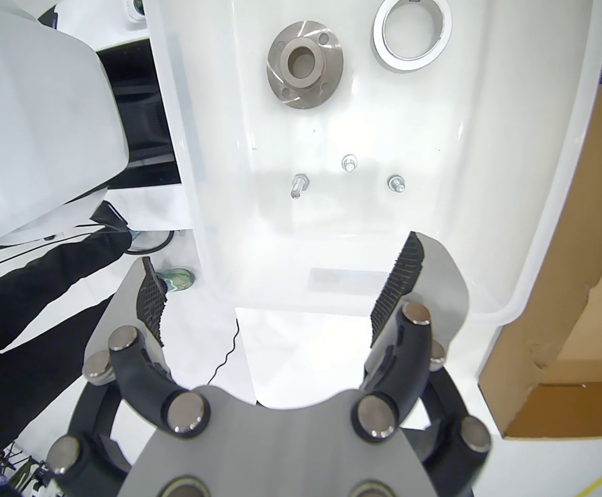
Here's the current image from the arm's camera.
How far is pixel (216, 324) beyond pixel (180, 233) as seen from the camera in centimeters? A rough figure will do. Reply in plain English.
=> Around 24 cm, I think.
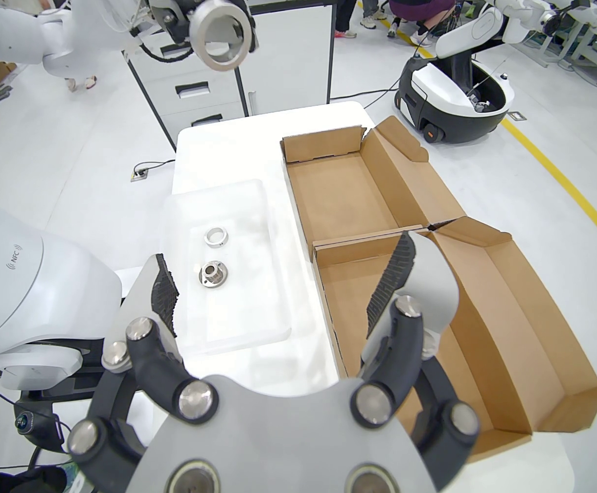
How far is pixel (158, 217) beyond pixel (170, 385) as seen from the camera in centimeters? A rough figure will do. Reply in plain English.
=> Around 133 cm, I think.
